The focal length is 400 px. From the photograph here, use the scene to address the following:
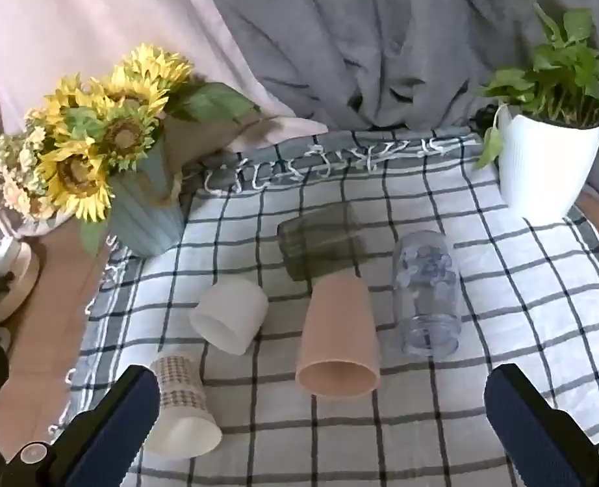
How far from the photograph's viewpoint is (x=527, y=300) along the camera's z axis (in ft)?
1.270

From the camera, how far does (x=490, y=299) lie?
401 millimetres

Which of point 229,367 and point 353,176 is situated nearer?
point 229,367

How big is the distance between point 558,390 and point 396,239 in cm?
26.7

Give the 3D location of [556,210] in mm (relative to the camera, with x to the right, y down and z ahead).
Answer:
(332, -44, 442)

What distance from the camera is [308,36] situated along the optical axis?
1.556 ft

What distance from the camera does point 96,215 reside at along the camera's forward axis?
39.4 centimetres

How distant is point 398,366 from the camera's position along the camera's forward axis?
0.371m

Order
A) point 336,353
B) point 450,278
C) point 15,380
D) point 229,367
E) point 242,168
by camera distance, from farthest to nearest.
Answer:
point 242,168, point 15,380, point 229,367, point 450,278, point 336,353

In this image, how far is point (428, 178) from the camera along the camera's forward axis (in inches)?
22.23

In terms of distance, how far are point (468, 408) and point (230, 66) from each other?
21.67 inches

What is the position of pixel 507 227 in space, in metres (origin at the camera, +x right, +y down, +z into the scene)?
(0.267, -0.021, 0.468)

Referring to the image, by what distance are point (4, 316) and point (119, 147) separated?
40.5 centimetres

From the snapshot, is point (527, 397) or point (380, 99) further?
point (380, 99)

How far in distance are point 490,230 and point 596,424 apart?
0.277 meters

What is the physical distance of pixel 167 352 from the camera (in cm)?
43.4

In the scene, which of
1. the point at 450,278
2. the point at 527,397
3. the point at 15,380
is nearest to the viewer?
the point at 527,397

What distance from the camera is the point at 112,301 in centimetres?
51.1

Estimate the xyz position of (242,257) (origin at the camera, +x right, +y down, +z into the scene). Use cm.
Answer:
(-7.5, 1.8, 52.2)

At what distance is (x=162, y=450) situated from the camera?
33.6 centimetres

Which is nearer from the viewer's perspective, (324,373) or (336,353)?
(336,353)

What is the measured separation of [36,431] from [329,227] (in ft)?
1.510

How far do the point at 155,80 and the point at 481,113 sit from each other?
477 mm
